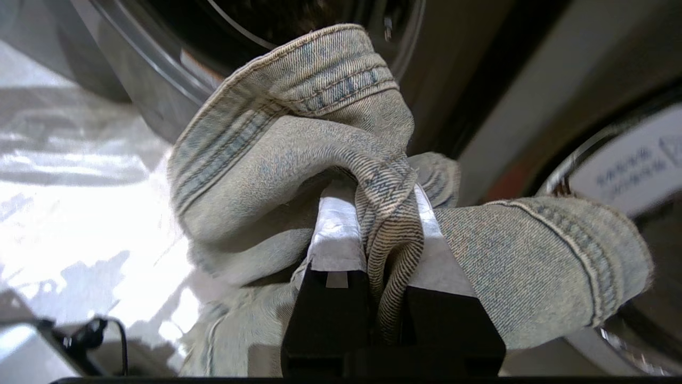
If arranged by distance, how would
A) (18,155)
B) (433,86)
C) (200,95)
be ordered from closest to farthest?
1. (433,86)
2. (200,95)
3. (18,155)

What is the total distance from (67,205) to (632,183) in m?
1.025

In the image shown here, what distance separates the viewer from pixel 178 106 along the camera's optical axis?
26.25 inches

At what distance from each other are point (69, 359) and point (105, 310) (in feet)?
0.931

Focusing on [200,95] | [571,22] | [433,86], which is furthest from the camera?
[200,95]

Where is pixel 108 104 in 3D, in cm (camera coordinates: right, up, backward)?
(-65.3, 24.7, -95.7)

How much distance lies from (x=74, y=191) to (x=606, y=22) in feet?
3.346

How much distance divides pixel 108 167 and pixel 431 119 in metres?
0.836

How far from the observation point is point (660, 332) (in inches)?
15.27

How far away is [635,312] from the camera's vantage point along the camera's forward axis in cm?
38.3

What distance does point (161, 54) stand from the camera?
0.589 meters

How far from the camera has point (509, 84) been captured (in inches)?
11.24

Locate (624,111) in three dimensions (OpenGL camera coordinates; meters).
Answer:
(0.185, 0.054, -0.223)

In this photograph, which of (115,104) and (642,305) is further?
(115,104)

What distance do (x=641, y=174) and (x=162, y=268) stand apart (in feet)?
2.700

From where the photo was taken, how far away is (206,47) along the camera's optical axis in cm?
55.0

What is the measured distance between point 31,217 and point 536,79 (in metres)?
1.015

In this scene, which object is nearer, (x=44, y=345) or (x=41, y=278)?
(x=44, y=345)

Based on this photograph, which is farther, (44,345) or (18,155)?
(18,155)

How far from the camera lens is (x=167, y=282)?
748mm

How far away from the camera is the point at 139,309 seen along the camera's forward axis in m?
0.717

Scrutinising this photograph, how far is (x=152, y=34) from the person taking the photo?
574mm

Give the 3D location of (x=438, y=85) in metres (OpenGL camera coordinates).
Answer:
(0.100, 0.111, -0.354)
